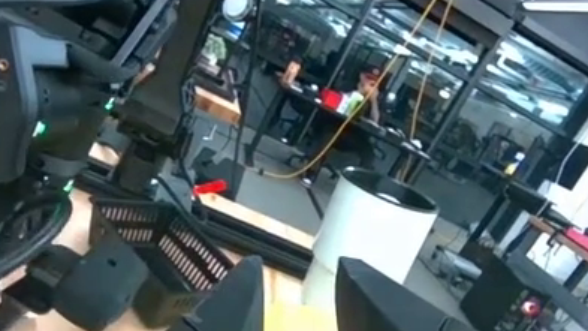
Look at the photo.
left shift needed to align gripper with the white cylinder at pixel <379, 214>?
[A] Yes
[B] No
[B]
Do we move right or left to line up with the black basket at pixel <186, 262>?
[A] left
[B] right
[A]
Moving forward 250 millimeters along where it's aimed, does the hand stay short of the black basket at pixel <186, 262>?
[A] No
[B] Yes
[B]
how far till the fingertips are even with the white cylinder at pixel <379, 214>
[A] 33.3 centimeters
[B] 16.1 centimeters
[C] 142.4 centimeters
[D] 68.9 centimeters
[A]
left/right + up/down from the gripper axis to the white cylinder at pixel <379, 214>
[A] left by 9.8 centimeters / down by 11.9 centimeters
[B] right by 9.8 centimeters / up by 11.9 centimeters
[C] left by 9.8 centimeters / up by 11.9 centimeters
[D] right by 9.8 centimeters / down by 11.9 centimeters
[D]
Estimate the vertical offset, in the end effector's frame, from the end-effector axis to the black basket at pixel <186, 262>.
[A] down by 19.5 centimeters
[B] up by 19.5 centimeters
[A]
